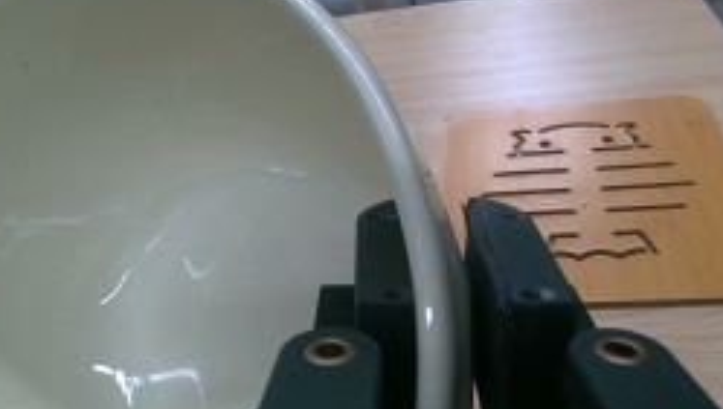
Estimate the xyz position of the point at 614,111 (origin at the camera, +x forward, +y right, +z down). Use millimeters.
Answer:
(333, 136, -50)

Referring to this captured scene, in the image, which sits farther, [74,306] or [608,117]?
[608,117]

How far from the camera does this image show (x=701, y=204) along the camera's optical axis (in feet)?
0.892

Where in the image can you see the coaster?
(617, 195)

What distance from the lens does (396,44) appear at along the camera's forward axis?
44.3 cm

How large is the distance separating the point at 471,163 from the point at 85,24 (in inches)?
8.53

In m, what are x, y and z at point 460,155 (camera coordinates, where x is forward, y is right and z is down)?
(0.331, 0.052, -0.026)

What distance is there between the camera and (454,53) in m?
0.418

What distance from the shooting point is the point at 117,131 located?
0.167 m

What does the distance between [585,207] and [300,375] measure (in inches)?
9.60

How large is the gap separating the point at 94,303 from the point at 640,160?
0.815ft

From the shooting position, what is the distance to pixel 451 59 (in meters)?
0.413

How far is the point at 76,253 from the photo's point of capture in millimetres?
172

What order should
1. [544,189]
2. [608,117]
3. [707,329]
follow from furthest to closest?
[608,117], [544,189], [707,329]

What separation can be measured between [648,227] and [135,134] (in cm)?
21.1

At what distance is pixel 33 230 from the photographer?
0.559 feet

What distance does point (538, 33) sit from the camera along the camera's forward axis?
417 millimetres

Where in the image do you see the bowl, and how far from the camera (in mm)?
[91,259], 173 mm

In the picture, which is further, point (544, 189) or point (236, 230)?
point (544, 189)
